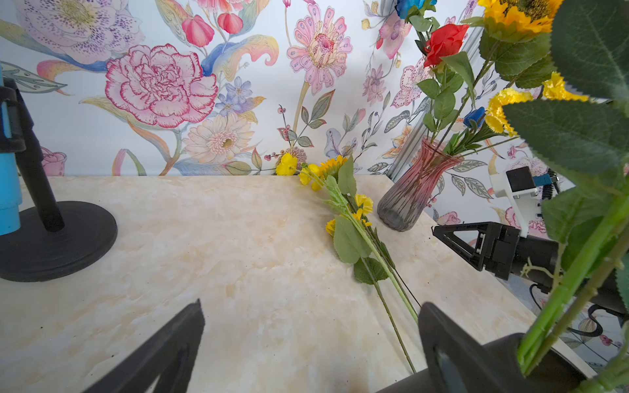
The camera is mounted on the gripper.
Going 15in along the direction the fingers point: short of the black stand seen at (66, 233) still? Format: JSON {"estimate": false}
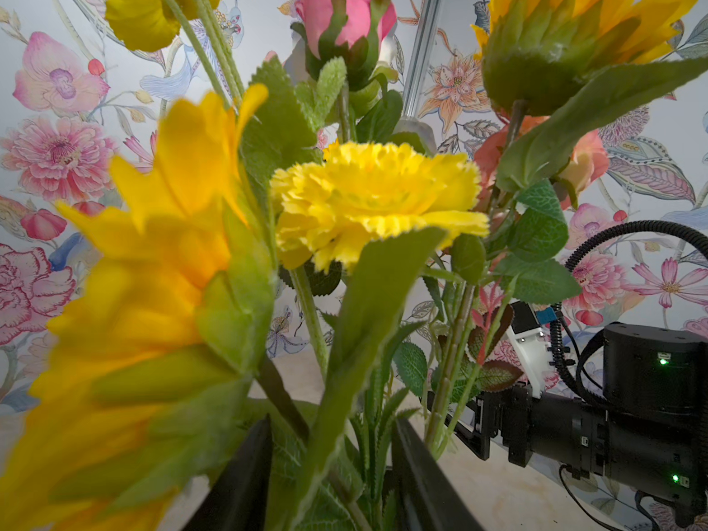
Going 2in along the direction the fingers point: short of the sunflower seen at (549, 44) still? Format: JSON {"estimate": true}
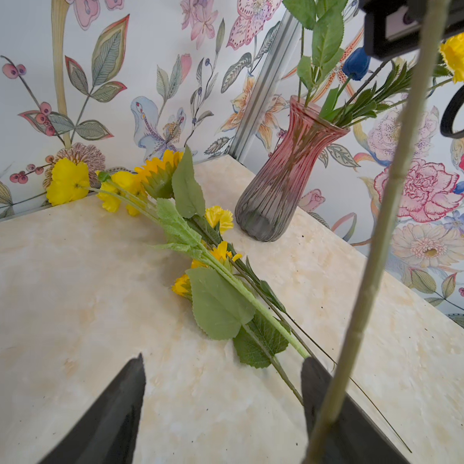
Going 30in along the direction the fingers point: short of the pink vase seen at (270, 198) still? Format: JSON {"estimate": false}
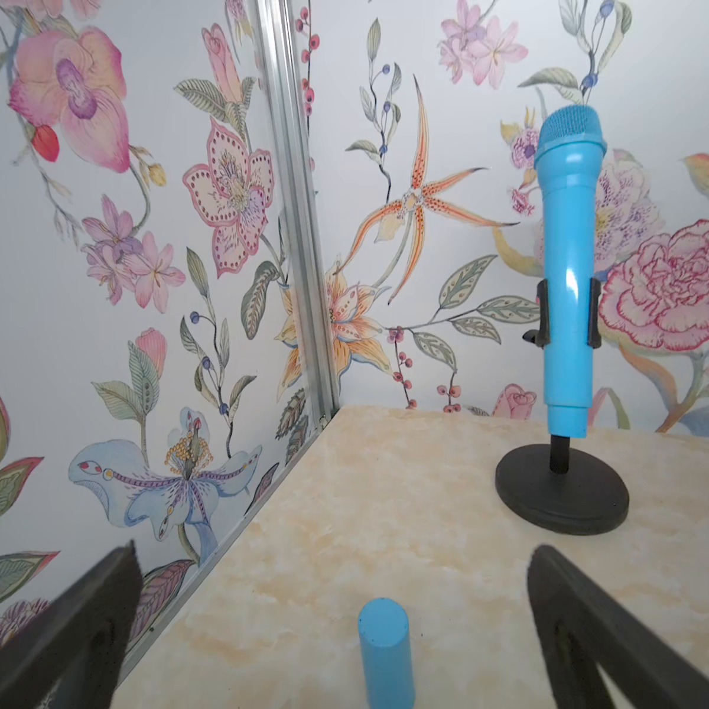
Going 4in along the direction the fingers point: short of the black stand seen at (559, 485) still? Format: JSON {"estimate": true}
